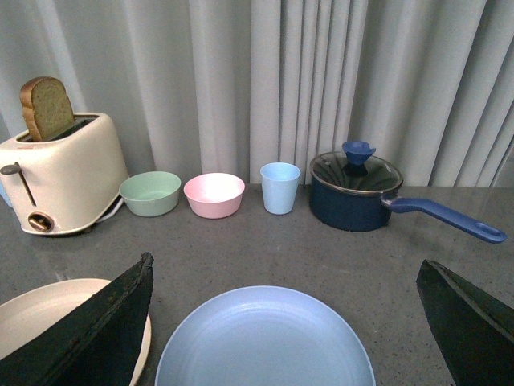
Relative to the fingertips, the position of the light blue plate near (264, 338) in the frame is lower.
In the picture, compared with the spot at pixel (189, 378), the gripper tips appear higher.
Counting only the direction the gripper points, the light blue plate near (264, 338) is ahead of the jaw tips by 17.3 centimeters.
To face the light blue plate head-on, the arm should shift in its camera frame down.
